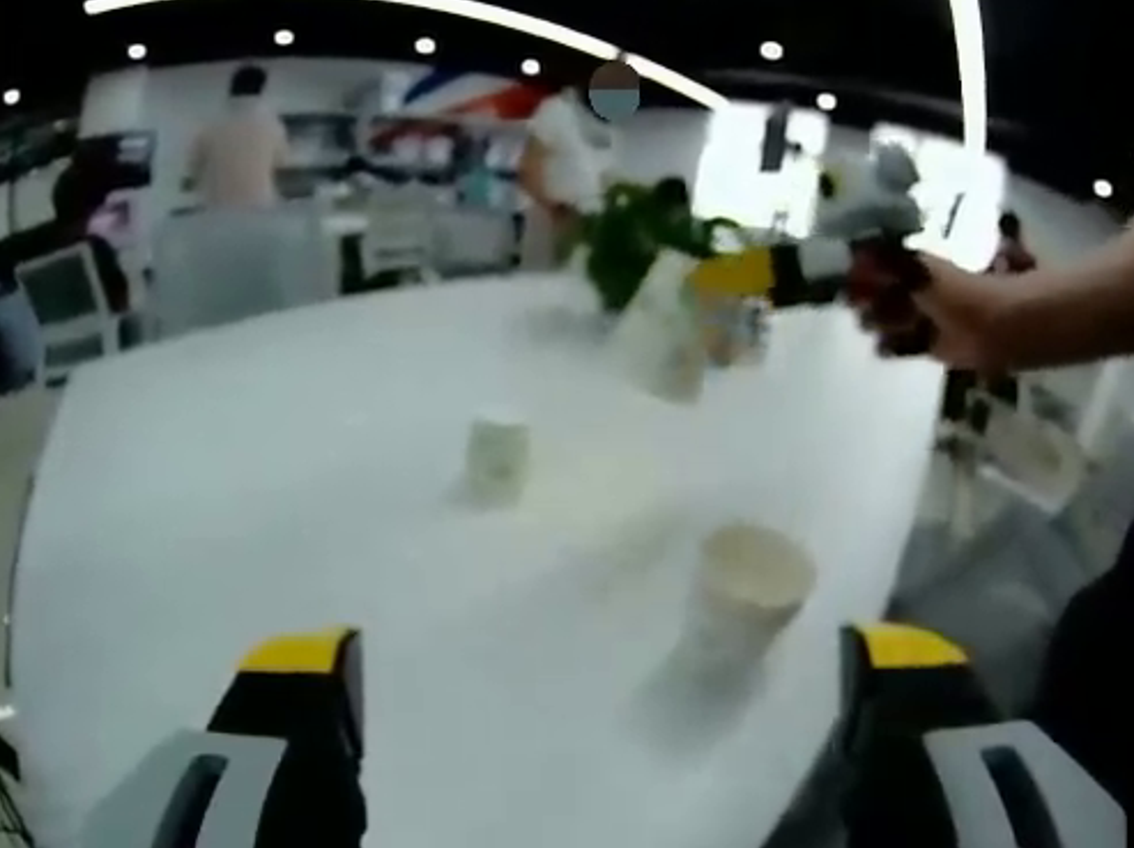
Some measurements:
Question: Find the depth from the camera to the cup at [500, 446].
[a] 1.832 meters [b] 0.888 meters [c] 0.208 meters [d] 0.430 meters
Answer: d

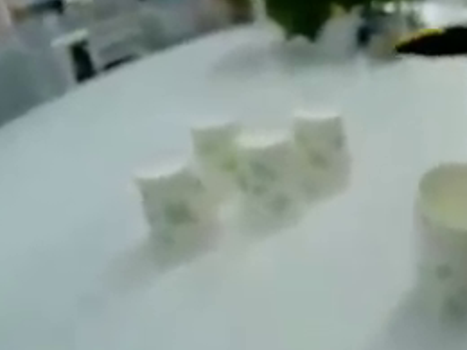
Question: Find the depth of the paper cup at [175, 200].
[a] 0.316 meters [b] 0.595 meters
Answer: a

